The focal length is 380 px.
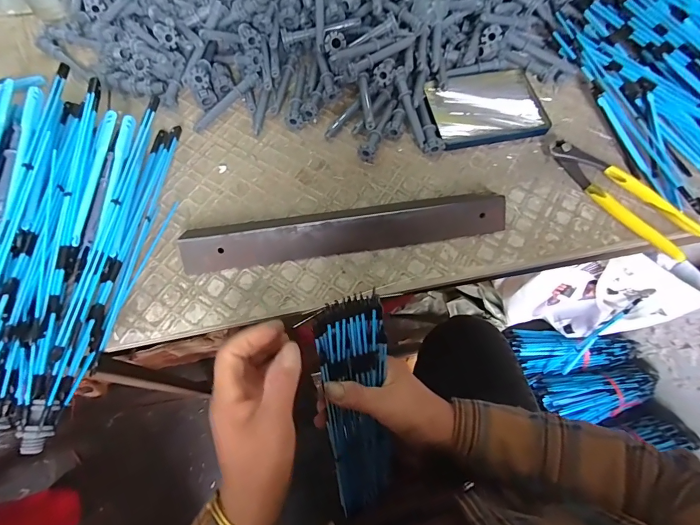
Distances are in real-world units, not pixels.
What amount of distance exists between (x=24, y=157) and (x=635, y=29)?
2.178ft

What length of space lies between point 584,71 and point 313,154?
0.331 metres

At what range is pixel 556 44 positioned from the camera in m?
0.476

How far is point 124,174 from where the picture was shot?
0.364 m

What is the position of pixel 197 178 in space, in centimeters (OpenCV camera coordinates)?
(-16.6, -9.1, 40.3)

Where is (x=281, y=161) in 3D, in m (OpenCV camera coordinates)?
(-0.076, -0.112, 0.414)

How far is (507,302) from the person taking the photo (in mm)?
868

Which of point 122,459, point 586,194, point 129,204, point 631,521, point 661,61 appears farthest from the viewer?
point 122,459

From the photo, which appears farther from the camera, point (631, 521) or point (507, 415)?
point (507, 415)

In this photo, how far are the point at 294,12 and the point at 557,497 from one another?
21.39 inches

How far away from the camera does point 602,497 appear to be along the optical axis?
301mm

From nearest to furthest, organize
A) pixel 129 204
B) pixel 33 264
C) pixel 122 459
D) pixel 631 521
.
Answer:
pixel 631 521, pixel 33 264, pixel 129 204, pixel 122 459

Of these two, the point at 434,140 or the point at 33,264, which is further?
the point at 434,140

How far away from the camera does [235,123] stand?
1.427 ft

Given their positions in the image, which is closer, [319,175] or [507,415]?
[507,415]

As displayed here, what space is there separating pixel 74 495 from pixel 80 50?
1037 millimetres

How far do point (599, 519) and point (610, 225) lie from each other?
0.265 m

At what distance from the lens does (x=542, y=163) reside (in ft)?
1.390

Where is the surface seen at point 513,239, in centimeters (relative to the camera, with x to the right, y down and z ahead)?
(16.4, -2.4, 38.8)

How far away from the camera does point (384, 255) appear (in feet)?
1.237

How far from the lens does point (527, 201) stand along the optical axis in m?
0.406

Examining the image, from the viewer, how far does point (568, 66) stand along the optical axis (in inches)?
18.00

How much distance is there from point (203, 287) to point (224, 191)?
0.107 m
